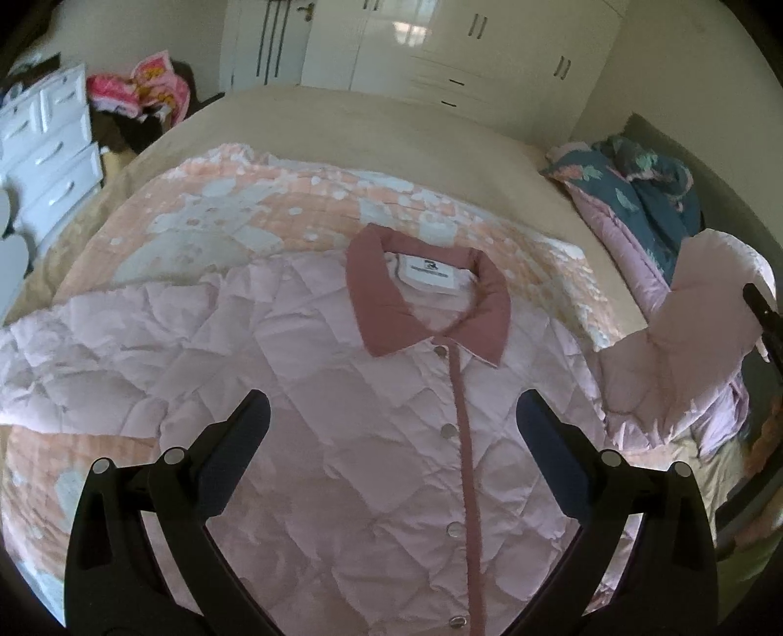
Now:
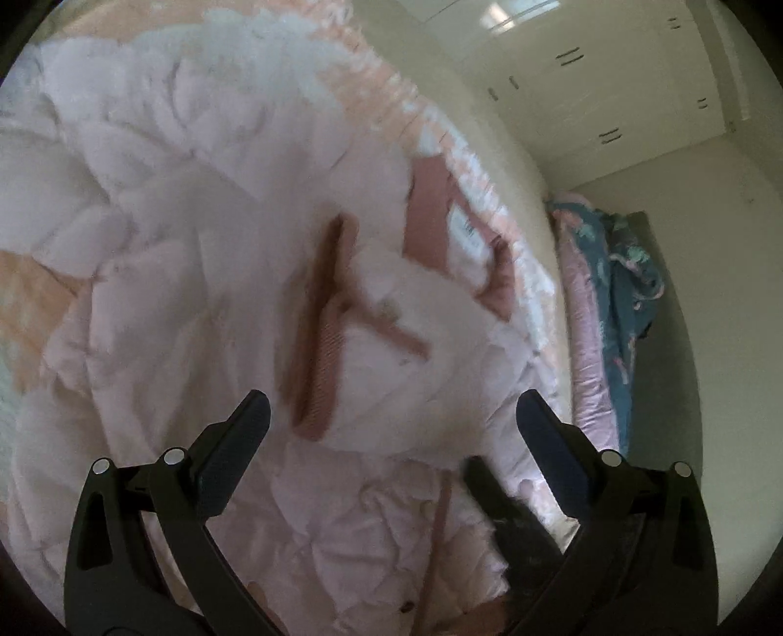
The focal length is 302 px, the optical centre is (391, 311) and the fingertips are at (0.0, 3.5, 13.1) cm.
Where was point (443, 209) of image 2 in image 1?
[392, 266]
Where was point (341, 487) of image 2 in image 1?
[345, 523]
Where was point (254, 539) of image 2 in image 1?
[277, 565]
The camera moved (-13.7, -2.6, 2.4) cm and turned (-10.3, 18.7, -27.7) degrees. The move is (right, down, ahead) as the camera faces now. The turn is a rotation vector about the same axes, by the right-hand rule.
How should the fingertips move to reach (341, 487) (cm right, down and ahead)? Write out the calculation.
Match in image 1: (345, 523)
Lens distortion: too large to triangulate
Depth ≈ 16.8 cm
Right of the camera ≈ -3.2 cm
Down from the camera ≈ 11.3 cm
From the fingertips = (right, down, depth) - fingertips = (-3.2, 11.3, 16.8) - (0.0, 3.5, 13.1) = (-3.2, 7.8, 3.7) cm
Would the fingertips close on that exact spot? no
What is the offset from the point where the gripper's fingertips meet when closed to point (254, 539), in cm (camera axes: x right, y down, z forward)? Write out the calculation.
Match in image 1: (277, 565)
Lens distortion: too large to triangulate
Depth ≈ 11.4 cm
Right of the camera ≈ -7.3 cm
Down from the camera ≈ 12.2 cm
From the fingertips = (right, down, depth) - fingertips = (-7.3, 12.2, 11.4) - (0.0, 3.5, 13.1) = (-7.3, 8.7, -1.7) cm
Would the fingertips close on that exact spot? no
